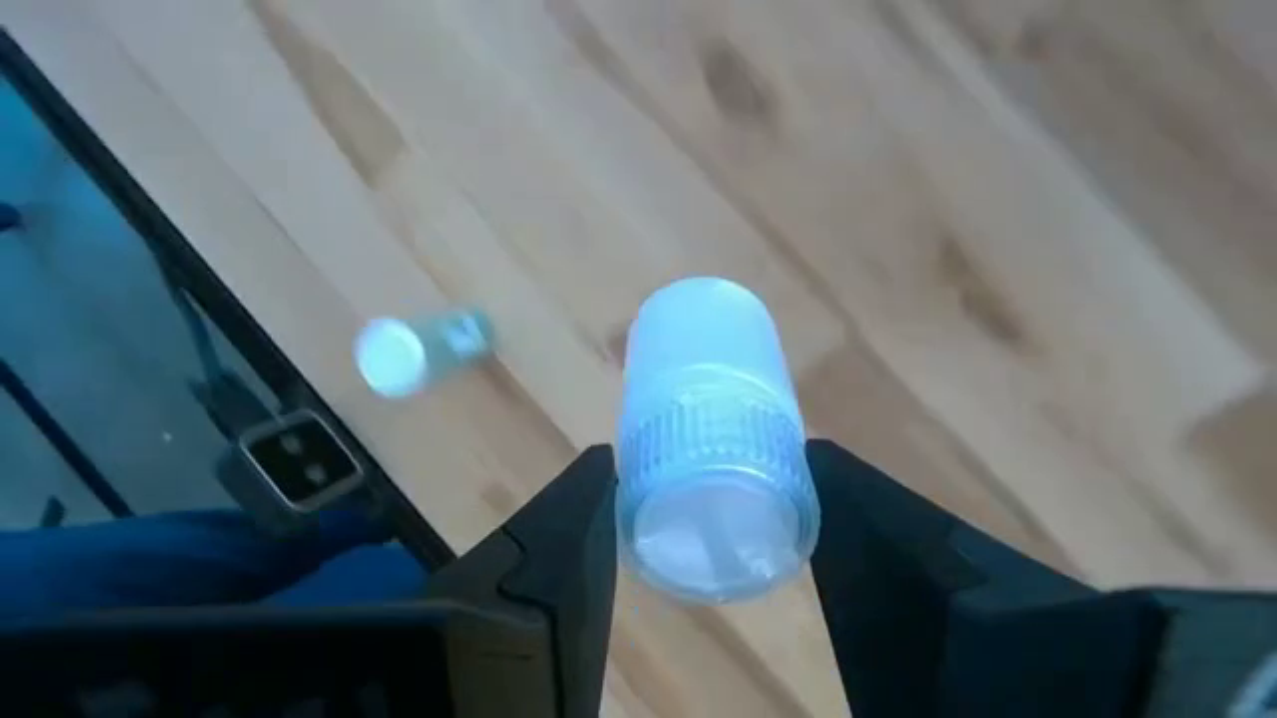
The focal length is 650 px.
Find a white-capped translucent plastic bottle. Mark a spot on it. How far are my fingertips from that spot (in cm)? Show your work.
Where the fingertips would meet: pixel (713, 469), depth ≈ 10.9 cm
White-capped translucent plastic bottle: pixel (715, 499), depth ≈ 8.9 cm
Forward = object depth - fingertip depth = 8.9 - 10.9 = -2.0 cm
Right of the fingertips ≈ -0.2 cm
Down from the fingertips ≈ 0.1 cm
Total distance = sqrt(forward^2 + right^2 + down^2) = sqrt((-2.0)^2 + (-0.2)^2 + 0.1^2) = 2.0 cm
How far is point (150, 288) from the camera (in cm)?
132.9
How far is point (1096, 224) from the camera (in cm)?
22.2
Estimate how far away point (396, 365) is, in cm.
24.2
